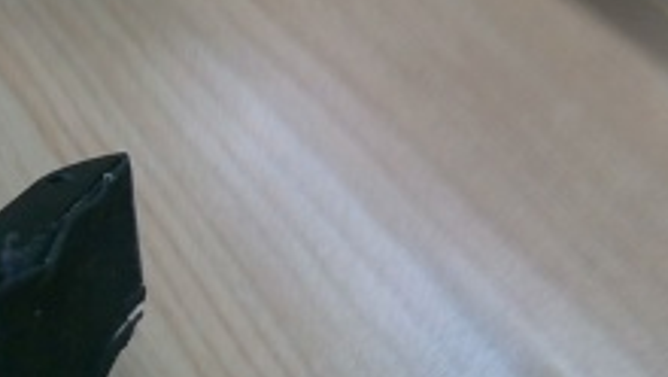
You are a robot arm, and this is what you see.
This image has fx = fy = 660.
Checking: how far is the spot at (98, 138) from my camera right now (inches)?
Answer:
7.3
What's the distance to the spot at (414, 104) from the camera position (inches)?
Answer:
7.2
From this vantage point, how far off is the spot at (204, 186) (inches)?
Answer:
7.0
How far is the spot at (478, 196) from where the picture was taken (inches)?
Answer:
6.7
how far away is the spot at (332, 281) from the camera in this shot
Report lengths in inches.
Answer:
6.4
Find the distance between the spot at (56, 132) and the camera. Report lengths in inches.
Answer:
7.4
